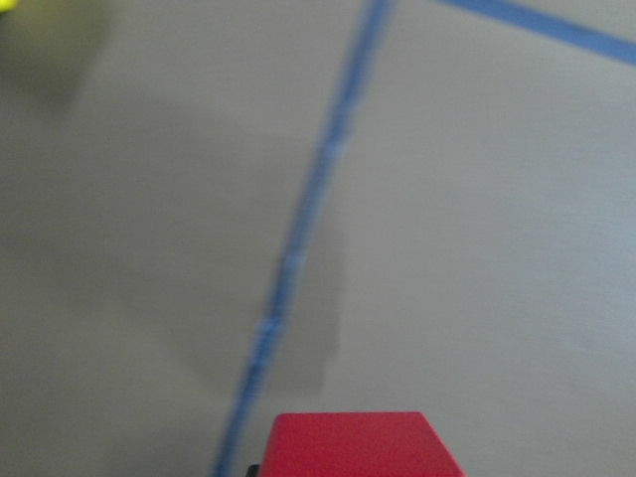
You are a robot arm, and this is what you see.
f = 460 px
Of pixel (328, 75) and pixel (297, 446), the camera is farther from pixel (328, 75).
Pixel (255, 98) lies at roughly 21.2 centimetres from the camera.
The depth at pixel (80, 368) is 21.1 centimetres.
Measured from the camera, the farther of pixel (611, 120) and pixel (292, 426) is pixel (611, 120).
The depth at pixel (195, 147) is 21.1 centimetres.
